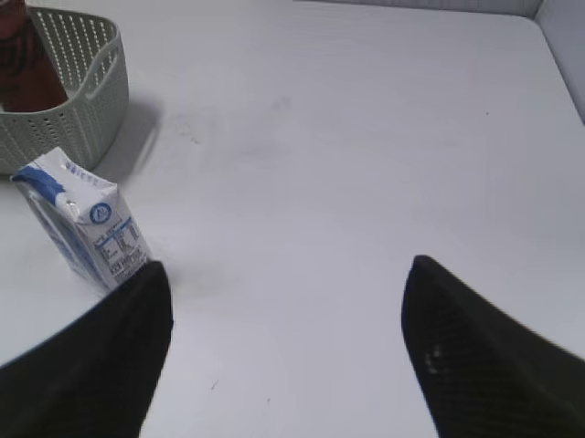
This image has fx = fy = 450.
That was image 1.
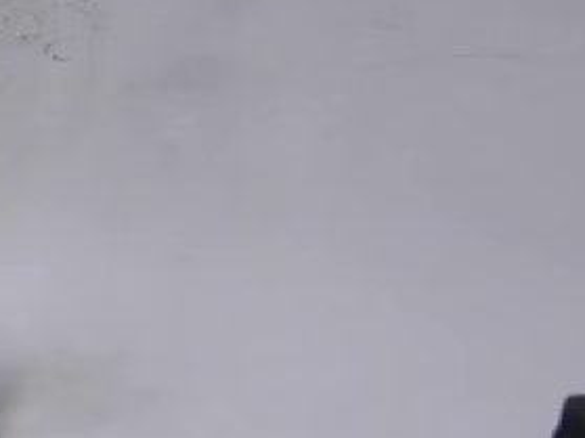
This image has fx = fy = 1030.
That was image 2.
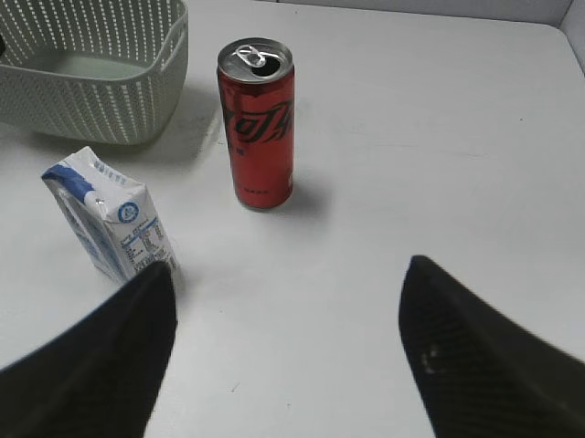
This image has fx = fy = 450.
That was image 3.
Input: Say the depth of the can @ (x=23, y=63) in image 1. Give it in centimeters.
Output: 37 centimeters
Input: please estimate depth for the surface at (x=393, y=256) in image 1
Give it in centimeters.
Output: 37 centimeters
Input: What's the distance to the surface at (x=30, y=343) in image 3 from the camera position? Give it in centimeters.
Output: 32 centimeters
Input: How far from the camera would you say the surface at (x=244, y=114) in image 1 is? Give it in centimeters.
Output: 48 centimeters
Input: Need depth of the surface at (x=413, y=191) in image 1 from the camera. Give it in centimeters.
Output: 42 centimeters
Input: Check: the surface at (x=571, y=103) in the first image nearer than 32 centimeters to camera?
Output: No
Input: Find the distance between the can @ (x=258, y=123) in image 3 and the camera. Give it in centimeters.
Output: 32 centimeters
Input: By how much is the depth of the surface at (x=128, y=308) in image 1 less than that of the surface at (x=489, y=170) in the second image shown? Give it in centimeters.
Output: 31 centimeters
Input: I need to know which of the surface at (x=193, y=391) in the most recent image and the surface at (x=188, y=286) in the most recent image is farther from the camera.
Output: The surface at (x=188, y=286) in the most recent image
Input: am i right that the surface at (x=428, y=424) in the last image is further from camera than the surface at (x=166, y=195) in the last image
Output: No
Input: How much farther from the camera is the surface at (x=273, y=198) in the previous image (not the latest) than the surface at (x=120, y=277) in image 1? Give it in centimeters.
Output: 7 centimeters
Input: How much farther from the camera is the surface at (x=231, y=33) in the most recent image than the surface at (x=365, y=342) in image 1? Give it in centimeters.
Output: 26 centimeters
